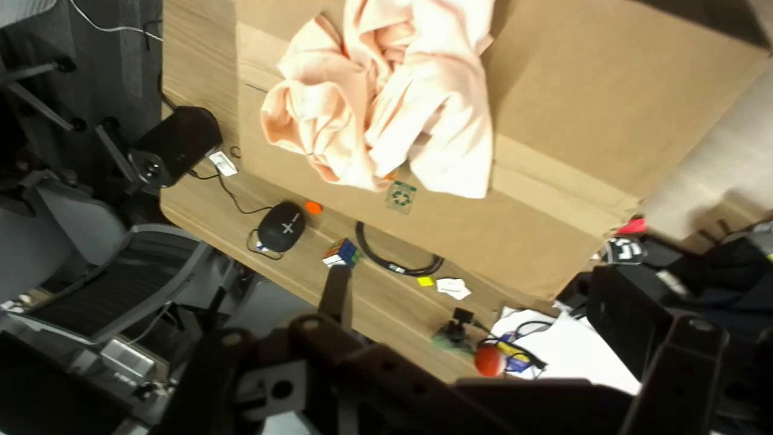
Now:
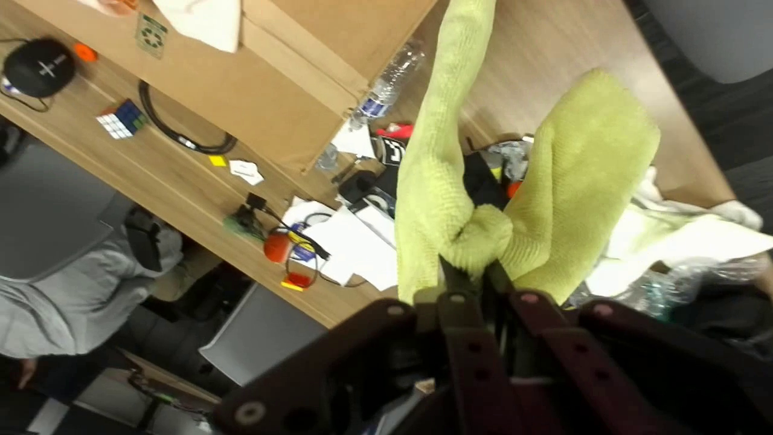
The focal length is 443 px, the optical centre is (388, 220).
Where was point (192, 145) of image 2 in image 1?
[401, 270]
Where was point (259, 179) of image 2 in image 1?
[466, 293]
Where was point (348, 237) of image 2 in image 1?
[569, 344]
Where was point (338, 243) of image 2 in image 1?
[556, 352]
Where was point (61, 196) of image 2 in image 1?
[283, 324]
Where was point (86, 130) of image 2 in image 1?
[311, 270]
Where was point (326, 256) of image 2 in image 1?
[542, 366]
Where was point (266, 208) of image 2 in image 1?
[474, 321]
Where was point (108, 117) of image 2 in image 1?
[332, 258]
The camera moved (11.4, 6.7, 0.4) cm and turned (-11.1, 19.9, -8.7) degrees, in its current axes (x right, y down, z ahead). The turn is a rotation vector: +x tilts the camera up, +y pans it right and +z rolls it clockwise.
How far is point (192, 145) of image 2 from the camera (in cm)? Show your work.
Match in image 1: (401, 270)
Lens distortion: small
With the camera's turn undone = (401, 270) rotated by (11.1, -19.9, 8.7) degrees = (241, 173)
Shift in x = 241 - 192 = 49 px
Pixels from centre = 241 - 388 = -147 px
Depth = (focal length * move right - pixels from centre * move ahead) / shift = (443 * 11.4 - (-147) * 0.4) / 49 = (5050.2 - (-58.8)) / 49 = 5109 / 49 = 104.3 cm
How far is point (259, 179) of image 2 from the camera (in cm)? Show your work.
Match in image 1: (466, 293)
Lens distortion: small
With the camera's turn undone = (466, 293) rotated by (11.1, -19.9, 8.7) degrees = (305, 205)
Shift in x = 305 - 259 = 46 px
Pixels from centre = 305 - 388 = -83 px
Depth = (focal length * move right - pixels from centre * move ahead) / shift = (443 * 11.4 - (-83) * 0.4) / 46 = (5050.2 - (-33.2)) / 46 = 5083.4 / 46 = 110.5 cm
